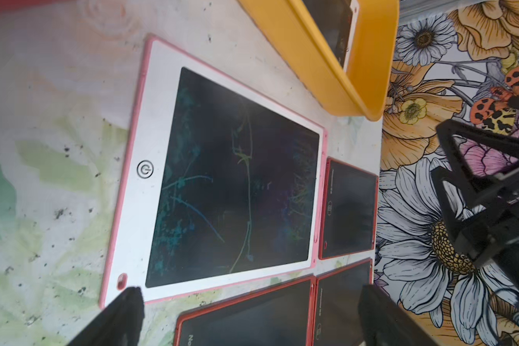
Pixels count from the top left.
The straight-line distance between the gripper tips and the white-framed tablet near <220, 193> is 6 inches.
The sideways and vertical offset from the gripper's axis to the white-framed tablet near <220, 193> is 1 inch to the left and 2 inches down.
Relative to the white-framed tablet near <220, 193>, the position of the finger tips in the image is lower.
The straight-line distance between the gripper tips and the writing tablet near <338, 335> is 17 inches.
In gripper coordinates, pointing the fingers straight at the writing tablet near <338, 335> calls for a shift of 5 inches right and 14 inches down.
